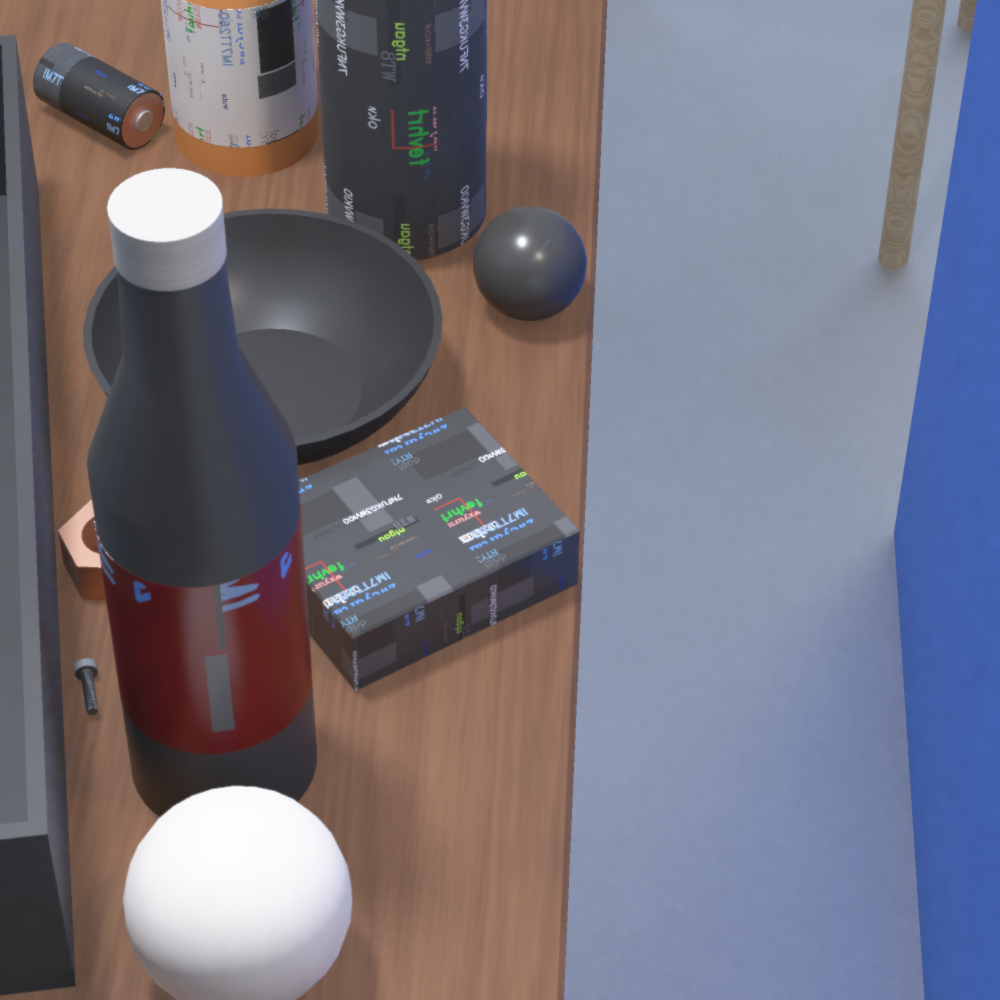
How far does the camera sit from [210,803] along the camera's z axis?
0.790 metres

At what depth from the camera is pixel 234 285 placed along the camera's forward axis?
3.351 ft

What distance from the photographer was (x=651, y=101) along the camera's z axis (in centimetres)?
265.8

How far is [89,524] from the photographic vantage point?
0.935 metres

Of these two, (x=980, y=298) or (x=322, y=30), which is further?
(x=980, y=298)

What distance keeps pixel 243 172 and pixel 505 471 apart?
22.1 centimetres

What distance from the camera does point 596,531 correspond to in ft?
7.394

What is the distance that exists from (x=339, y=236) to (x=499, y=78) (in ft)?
0.511

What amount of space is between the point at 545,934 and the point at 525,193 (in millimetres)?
355

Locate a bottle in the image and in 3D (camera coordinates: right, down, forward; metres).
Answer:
(198, 517), at (-0.084, 0.005, 0.761)

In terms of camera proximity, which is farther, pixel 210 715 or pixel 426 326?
pixel 426 326

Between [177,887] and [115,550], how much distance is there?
9.7cm

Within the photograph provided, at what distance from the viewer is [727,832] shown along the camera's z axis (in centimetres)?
203.8

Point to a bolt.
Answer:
(86,676)

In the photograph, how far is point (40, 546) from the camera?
86.7cm

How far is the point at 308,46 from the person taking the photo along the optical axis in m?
1.068

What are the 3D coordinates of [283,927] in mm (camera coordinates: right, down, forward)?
(-61, 121, 773)

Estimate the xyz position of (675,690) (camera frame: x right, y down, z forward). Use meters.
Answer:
(0.137, 0.149, 2.134)
